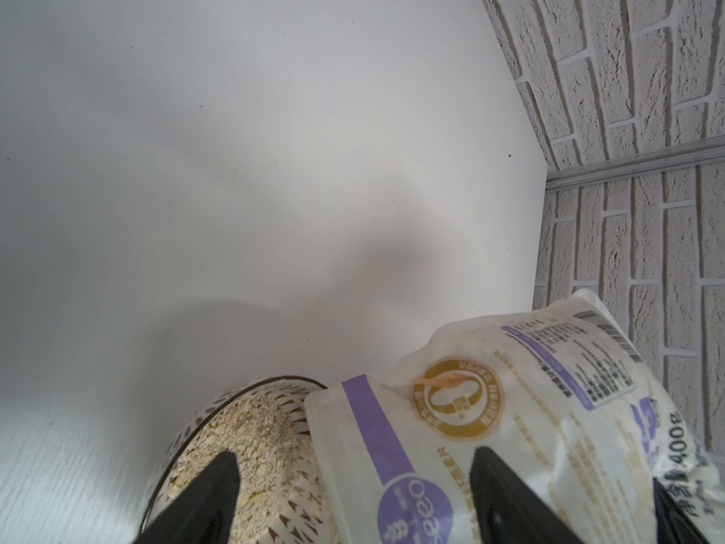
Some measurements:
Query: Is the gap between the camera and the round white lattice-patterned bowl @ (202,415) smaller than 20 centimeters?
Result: yep
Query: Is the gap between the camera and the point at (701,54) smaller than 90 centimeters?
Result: yep
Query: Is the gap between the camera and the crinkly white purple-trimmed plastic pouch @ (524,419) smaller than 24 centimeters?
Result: yep
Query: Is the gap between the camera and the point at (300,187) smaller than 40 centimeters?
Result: yep
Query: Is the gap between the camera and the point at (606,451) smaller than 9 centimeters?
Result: nope
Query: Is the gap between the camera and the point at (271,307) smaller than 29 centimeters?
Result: yep
